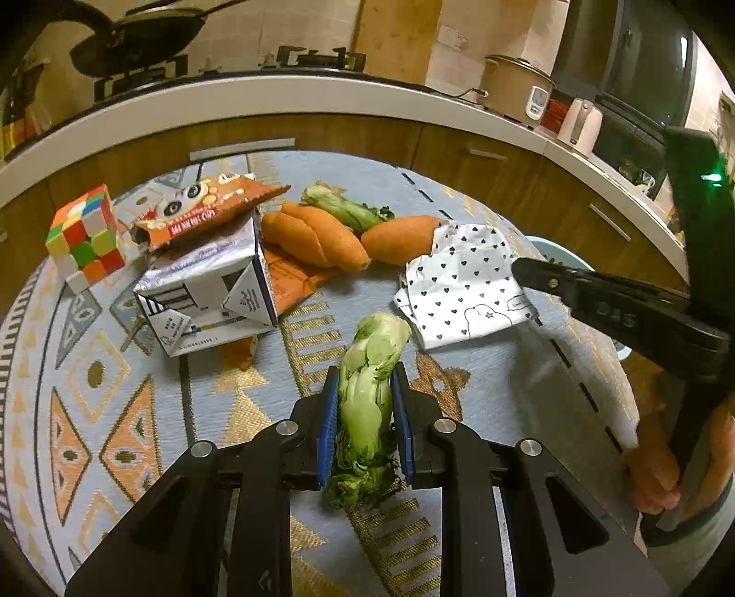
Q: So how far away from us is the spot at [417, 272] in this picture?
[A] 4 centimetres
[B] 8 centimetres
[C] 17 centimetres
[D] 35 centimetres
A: [C]
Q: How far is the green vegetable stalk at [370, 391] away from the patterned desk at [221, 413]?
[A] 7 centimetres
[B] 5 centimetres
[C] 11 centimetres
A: [A]
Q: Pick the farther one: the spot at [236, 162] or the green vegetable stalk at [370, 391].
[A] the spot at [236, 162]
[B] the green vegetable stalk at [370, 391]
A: [A]
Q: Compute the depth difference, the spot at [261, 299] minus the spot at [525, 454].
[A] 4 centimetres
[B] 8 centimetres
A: [A]
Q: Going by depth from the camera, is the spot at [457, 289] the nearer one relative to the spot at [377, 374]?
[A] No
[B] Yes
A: [A]
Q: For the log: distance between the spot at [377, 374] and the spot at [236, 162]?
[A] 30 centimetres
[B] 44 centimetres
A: [A]
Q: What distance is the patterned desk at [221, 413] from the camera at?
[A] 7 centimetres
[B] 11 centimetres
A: [B]
